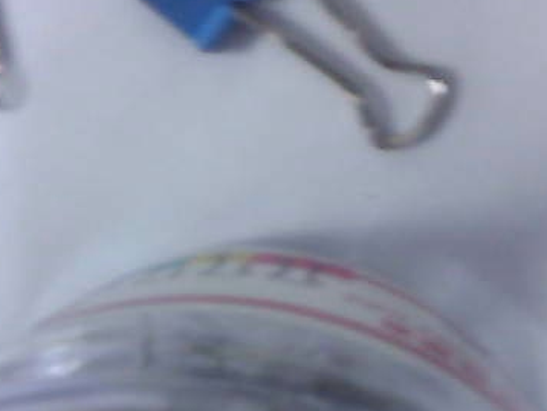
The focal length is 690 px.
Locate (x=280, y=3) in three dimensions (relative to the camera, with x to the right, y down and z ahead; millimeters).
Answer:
(1, -30, 108)

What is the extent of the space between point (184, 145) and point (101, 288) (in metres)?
0.03

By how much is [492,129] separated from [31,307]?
3.19 inches

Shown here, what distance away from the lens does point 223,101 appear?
0.11 m

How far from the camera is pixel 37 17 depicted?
0.11 meters

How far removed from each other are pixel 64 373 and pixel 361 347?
46 millimetres

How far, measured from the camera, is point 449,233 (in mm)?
109

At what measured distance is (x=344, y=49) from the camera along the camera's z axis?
0.355ft

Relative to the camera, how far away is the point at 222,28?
10.6 cm

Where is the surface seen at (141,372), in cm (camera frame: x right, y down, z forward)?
(-2.0, 2.5, 10.6)

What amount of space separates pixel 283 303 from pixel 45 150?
0.151 feet

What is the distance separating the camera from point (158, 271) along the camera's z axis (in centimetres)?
11.6

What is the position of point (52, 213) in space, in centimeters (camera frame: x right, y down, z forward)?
(-3.6, 0.1, 11.7)

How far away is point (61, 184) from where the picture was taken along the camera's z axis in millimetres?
117

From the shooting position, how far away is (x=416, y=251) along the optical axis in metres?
0.11

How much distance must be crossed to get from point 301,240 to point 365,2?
3.8cm

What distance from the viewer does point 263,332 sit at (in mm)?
104
